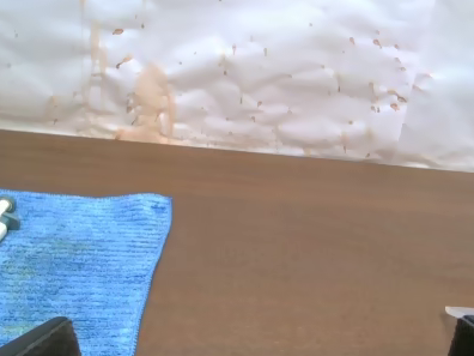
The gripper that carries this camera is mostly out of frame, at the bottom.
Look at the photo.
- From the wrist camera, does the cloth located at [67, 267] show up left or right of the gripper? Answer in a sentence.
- To line up with the cloth located at [67, 267], the gripper must shift left.
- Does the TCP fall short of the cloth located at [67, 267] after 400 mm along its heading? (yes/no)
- No
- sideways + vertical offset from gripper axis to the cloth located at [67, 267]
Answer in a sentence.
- Move the gripper 179 mm to the left and 133 mm down.
